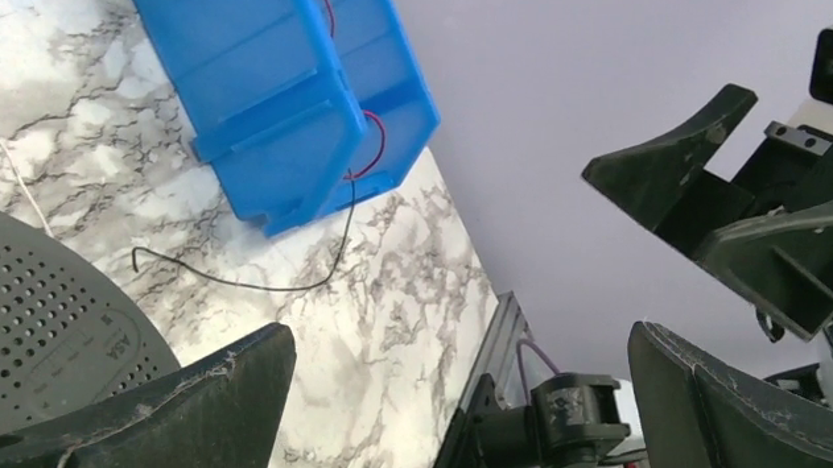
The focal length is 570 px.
I want to know the distance between the gripper fingertips and the black perforated spool. (Unit: cm)
Answer: About 13.4 cm
Left or right of the gripper: the blue bin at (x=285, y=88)?
Answer: Left
From the tips of the fingers, how far forward along the approach axis is the blue bin, in cm?
Answer: About 20.2 cm
